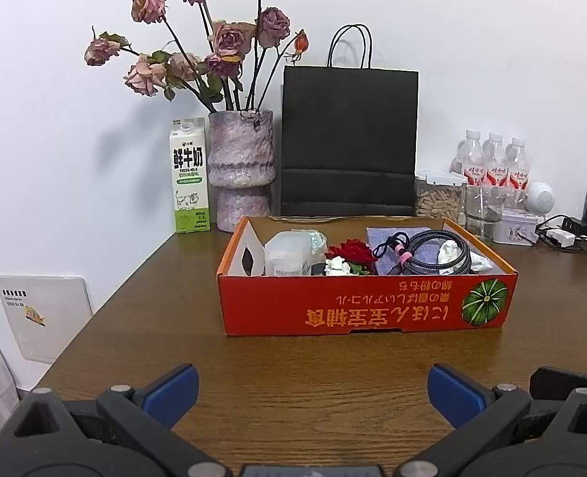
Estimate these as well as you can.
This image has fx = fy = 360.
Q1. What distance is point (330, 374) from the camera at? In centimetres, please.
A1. I'd say 31.1 centimetres.

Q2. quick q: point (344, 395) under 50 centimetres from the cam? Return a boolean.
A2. True

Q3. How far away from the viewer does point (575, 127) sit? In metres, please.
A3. 0.695 metres or so.

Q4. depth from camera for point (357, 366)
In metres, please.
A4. I'd estimate 0.322 metres.

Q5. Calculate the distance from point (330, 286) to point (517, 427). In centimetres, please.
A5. Close to 27.7 centimetres.

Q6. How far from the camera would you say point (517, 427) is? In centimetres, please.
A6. Somewhere near 7.2 centimetres.

